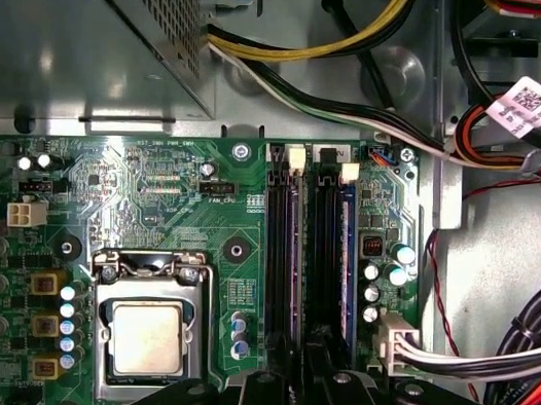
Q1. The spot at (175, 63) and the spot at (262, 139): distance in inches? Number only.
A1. 3.0

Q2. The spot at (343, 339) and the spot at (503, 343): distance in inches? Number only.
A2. 2.2

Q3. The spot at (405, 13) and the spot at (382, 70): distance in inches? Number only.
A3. 2.3

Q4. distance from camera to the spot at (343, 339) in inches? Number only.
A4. 6.4

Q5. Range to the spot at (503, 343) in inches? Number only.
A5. 5.7

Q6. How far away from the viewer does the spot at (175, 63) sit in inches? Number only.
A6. 4.3

